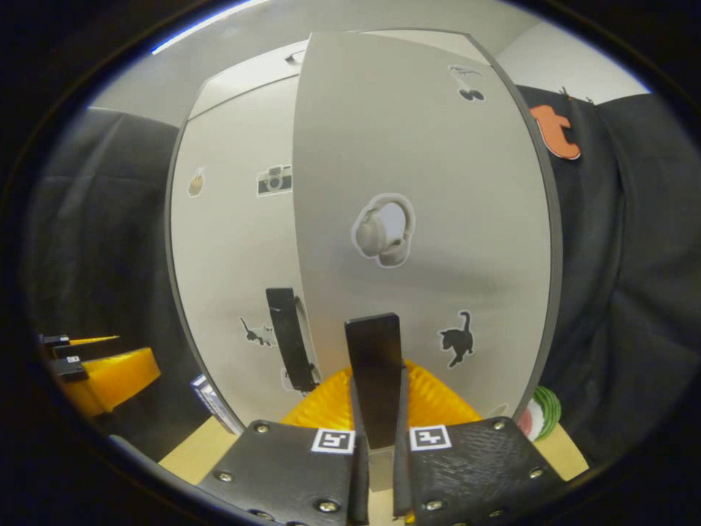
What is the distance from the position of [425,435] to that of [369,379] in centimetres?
6.1

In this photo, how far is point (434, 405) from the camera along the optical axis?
8.3cm

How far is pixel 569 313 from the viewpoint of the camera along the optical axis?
14.93 inches

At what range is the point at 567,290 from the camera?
0.378 m

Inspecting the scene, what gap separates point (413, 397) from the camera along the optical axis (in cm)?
9.2

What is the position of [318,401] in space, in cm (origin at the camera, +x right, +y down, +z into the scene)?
(-1.8, 7.5, 9.4)

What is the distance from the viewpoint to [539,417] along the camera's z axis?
0.233 meters

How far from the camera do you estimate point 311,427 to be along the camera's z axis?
0.073 metres

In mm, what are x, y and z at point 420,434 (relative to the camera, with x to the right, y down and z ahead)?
(22, 68, 58)

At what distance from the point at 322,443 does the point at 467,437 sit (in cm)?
4.9

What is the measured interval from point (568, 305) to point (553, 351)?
16.3 cm

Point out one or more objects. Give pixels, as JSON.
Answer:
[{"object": "black cat sticker", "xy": [456, 340]}]

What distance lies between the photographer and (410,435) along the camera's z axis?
59mm

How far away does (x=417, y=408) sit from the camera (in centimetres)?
8.3
